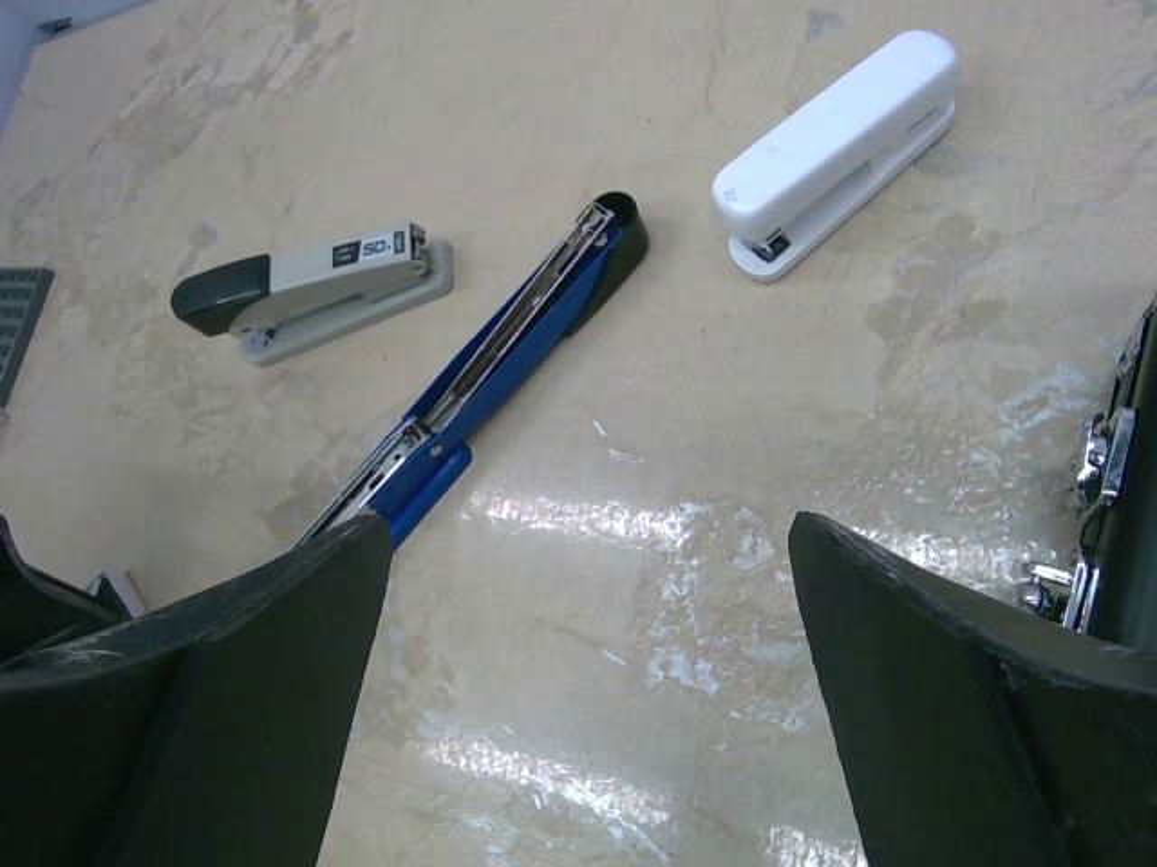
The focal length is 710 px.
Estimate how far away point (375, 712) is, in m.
0.33
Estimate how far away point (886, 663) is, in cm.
10.0
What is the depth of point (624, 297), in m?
0.33
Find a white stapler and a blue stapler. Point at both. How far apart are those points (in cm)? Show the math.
White stapler: at (785, 194), depth ≈ 26.1 cm
Blue stapler: at (416, 465), depth ≈ 33.1 cm
Offset in the image plane ≈ 18.4 cm
Depth offset = 33.1 - 26.1 = 7.0 cm
Total distance = √(offset in the image plane² + depth offset²) = √(18.4² + 7.0²) = 19.7 cm
